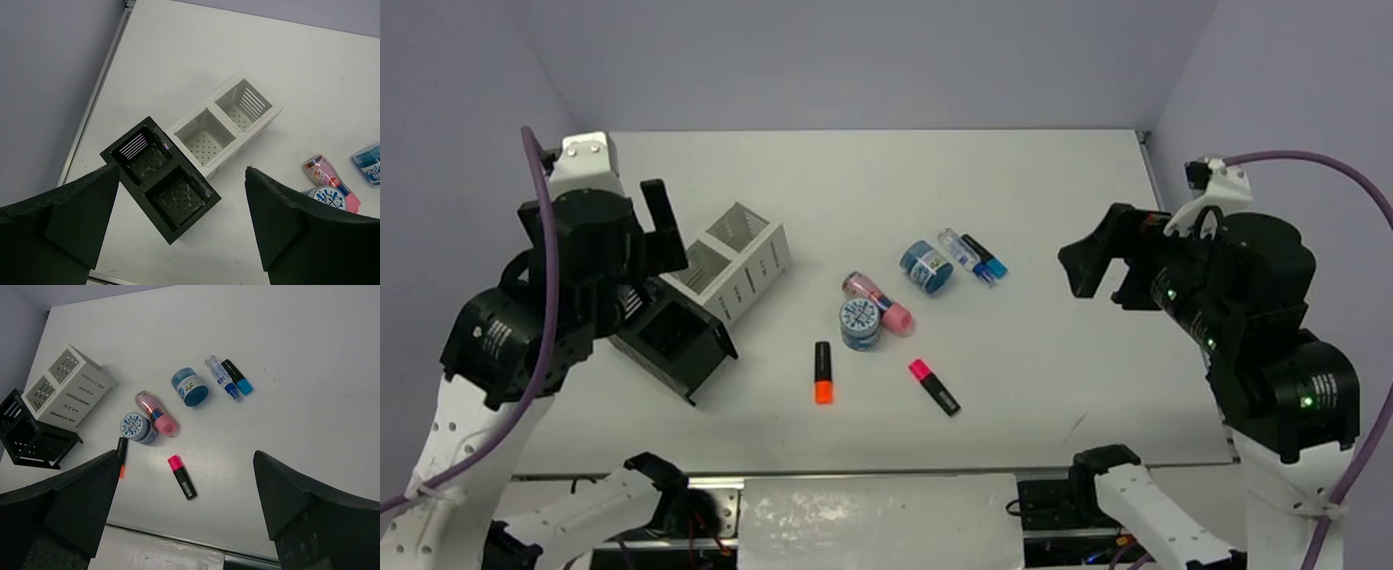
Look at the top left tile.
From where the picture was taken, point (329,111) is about 54.9 cm away.
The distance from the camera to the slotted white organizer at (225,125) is 39.9 cm.
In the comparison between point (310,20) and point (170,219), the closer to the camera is point (170,219).
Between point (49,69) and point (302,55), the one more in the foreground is point (49,69).
